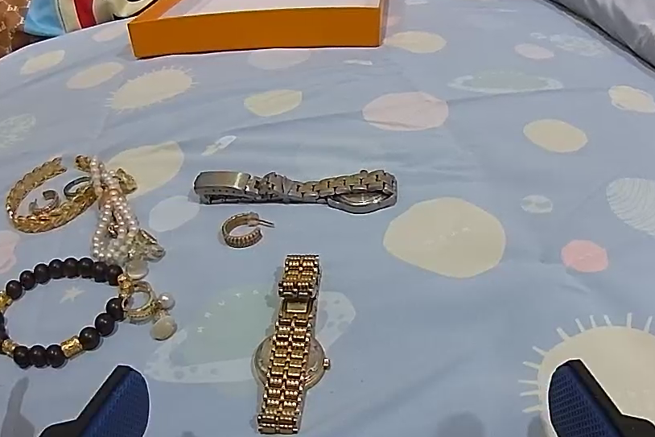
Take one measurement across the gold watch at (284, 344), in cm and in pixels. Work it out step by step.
Real size: about 2.1 cm
Opposite edges: (257, 346), (320, 342)
Size in pixels = sqrt((320 - 257)^2 + (346 - 342)^2) = 63 px
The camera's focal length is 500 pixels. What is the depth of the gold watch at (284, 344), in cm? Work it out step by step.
Distance from the camera = focal length * real size / size in pixels = 500 * 2.1 / 63 = 16.7 cm
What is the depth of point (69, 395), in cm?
15.0
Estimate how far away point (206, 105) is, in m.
0.297
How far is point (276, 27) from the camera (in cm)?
35.4
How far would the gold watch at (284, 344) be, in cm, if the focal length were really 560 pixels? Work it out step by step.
Distance from the camera = focal length * real size / size in pixels = 560 * 2.1 / 63 = 18.7 cm
